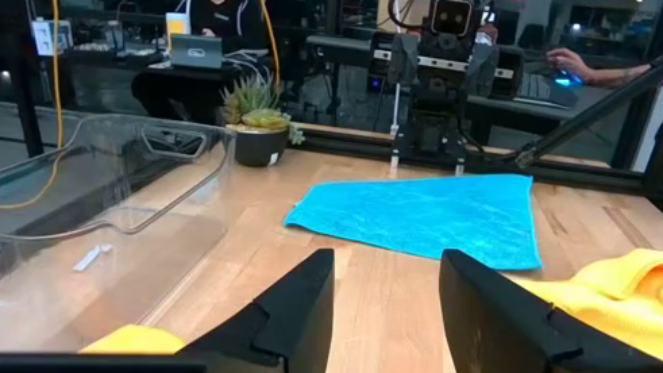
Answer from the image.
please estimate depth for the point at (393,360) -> 31.9 centimetres
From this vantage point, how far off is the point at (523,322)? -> 6.7 centimetres
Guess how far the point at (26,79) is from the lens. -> 255.9 centimetres
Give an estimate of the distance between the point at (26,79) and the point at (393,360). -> 295.7 centimetres
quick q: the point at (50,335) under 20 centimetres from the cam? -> no
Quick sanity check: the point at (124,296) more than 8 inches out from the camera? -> yes
